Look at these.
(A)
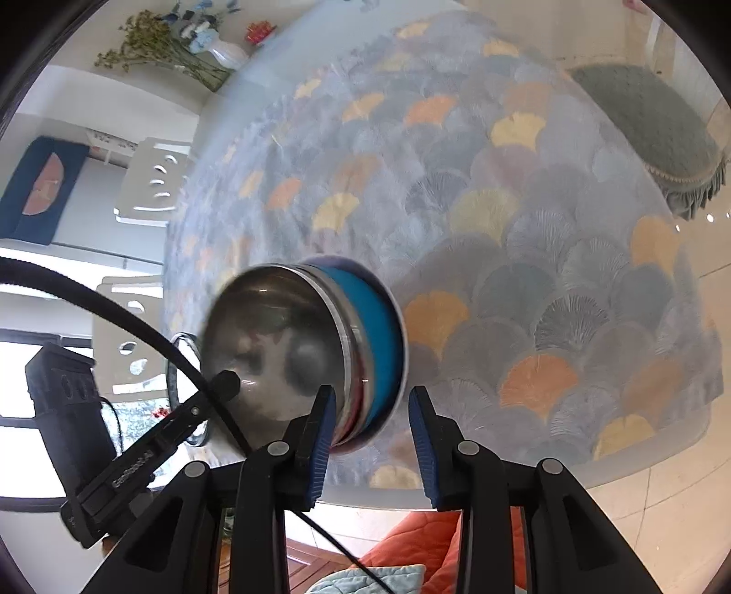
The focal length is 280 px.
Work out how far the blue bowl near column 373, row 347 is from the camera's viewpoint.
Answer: Maybe 14.3 cm.
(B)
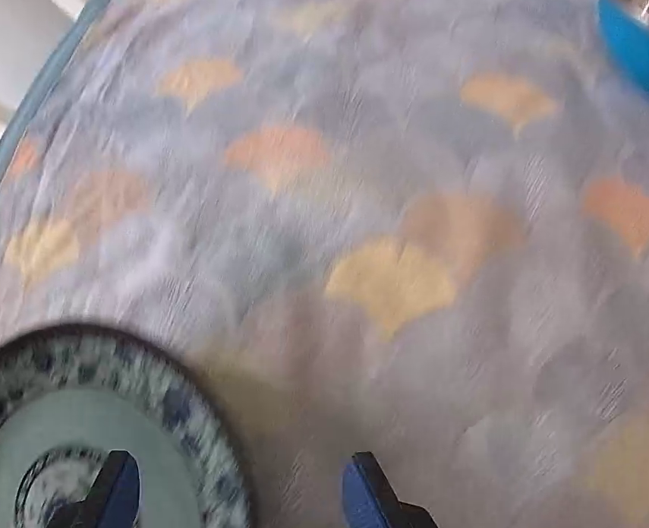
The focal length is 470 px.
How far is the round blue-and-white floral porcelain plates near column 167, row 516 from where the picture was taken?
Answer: Depth: 16.1 cm.
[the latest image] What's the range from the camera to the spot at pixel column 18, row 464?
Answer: Its depth is about 17.0 cm.
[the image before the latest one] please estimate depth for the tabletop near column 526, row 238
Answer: It's roughly 17.0 cm from the lens.
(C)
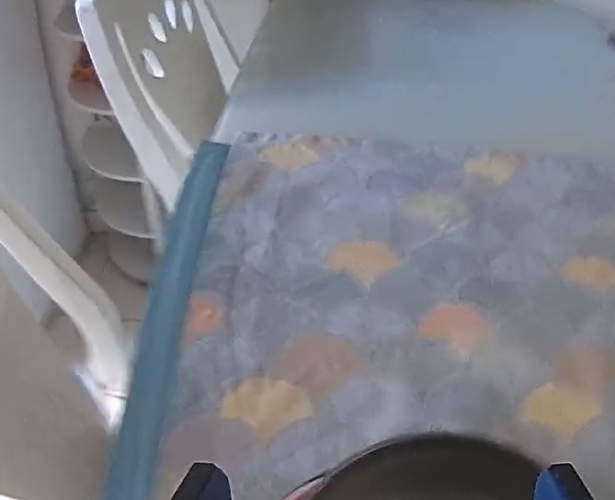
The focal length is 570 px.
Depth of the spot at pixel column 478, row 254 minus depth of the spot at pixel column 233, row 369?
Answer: That's about 8.4 cm.
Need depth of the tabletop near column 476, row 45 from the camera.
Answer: Around 79.0 cm.
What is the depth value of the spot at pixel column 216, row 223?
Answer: The depth is 45.4 cm.
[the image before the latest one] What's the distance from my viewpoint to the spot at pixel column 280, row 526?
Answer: The depth is 16.0 cm.
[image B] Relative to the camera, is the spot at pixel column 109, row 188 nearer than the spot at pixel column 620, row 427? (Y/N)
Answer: N.
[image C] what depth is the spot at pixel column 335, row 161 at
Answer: It's about 52.1 cm away.
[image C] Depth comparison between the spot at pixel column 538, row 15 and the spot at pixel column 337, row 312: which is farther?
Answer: The spot at pixel column 538, row 15, I'd say.
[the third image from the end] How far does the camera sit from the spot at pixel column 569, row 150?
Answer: Maybe 14.8 cm.
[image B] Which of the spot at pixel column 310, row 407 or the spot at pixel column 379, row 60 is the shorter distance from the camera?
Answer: It's the spot at pixel column 310, row 407.
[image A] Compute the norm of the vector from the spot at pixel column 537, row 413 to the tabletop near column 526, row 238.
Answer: ~12.2 cm
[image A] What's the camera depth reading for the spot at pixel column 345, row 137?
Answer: The camera is 26.4 cm from the spot at pixel column 345, row 137.
